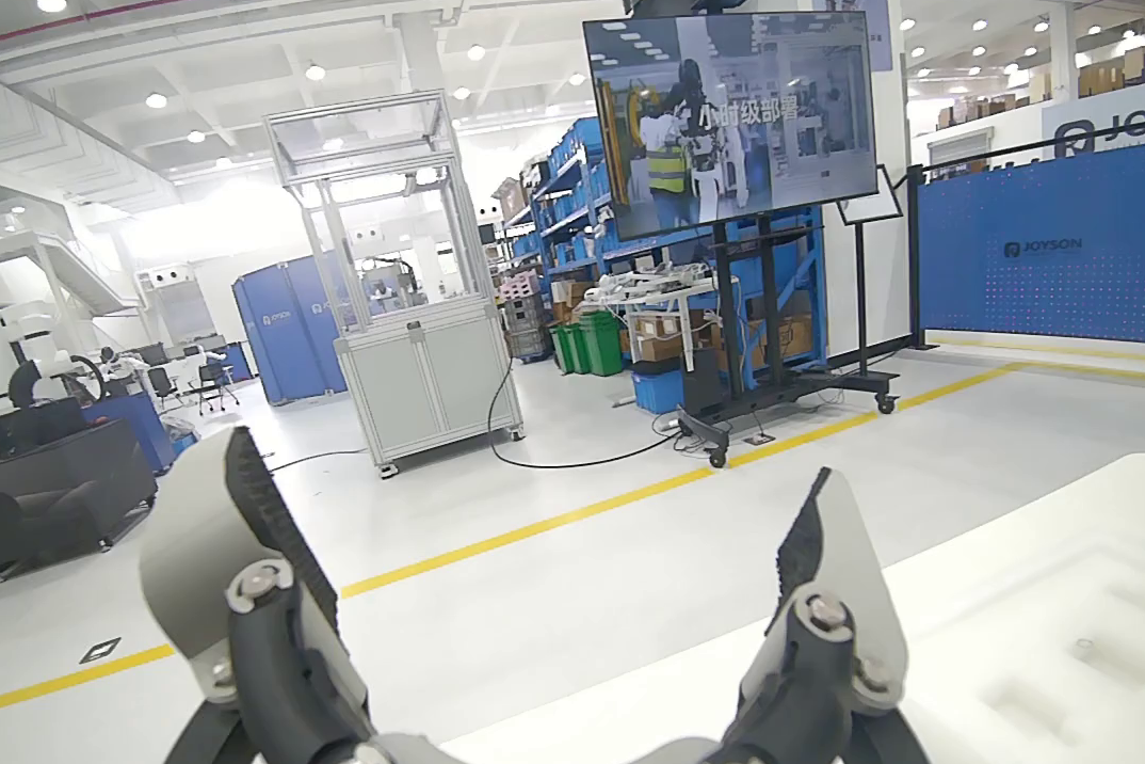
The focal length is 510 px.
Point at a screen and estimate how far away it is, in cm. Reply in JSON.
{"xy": [741, 120], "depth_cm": 213.7}
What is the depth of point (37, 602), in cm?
244.9
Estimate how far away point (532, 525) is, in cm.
209.9
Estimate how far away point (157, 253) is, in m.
7.176
